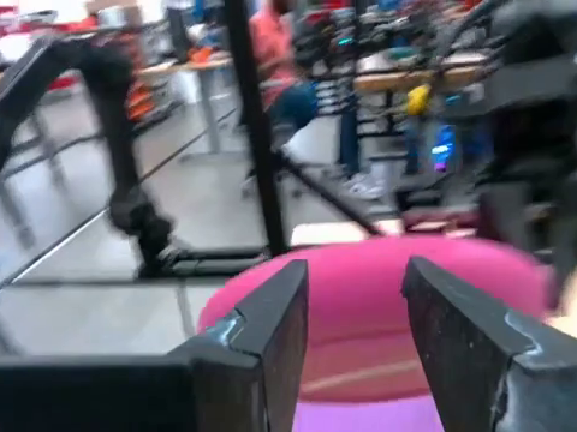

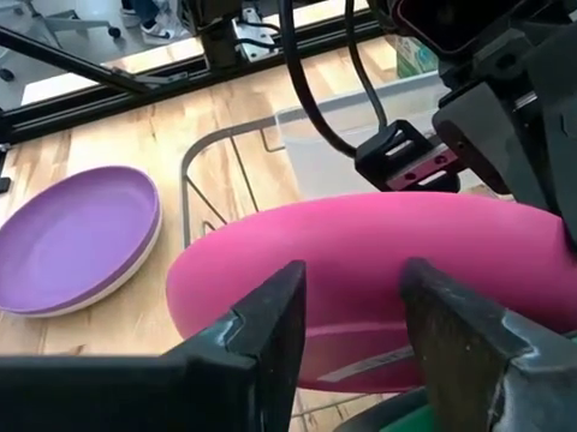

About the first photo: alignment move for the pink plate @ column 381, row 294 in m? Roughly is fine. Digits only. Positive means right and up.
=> (0.01, -0.02)
